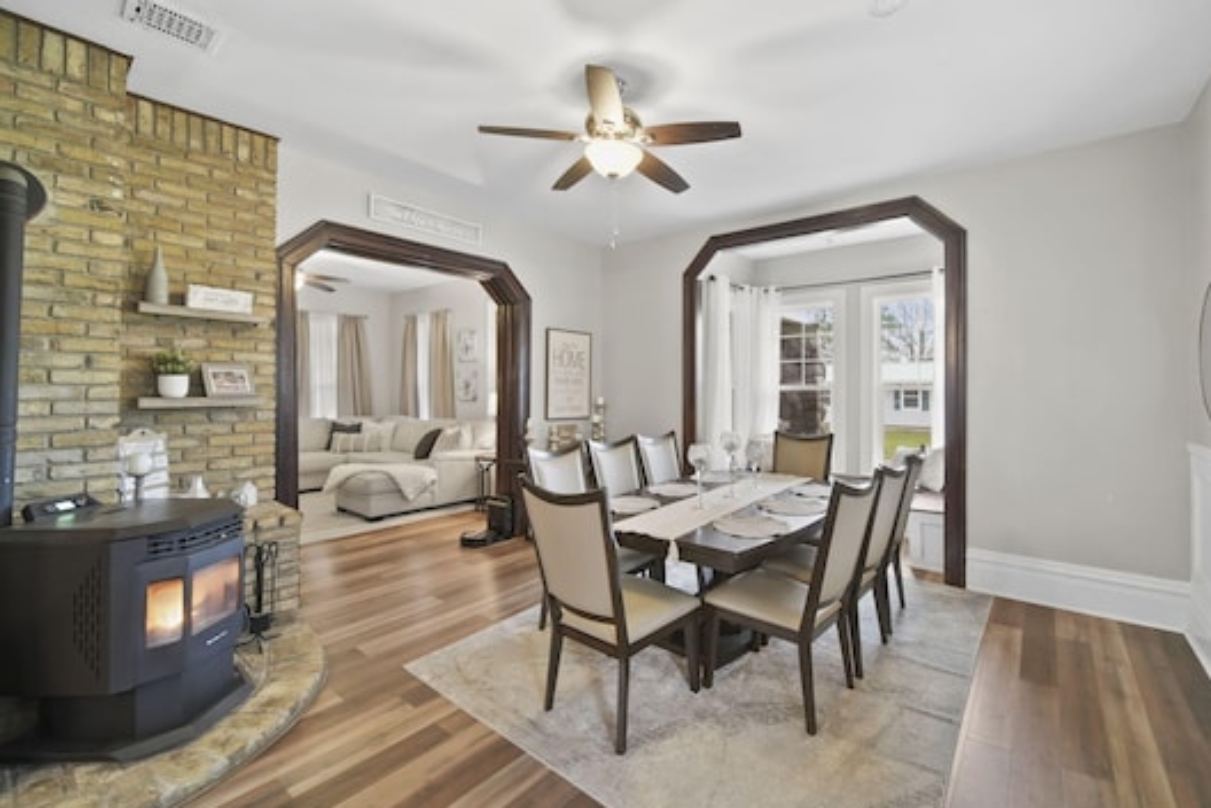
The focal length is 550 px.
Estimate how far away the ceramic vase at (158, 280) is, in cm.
276.2
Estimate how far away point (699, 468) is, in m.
3.036
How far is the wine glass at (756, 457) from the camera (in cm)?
330.5
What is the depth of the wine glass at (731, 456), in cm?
332.4
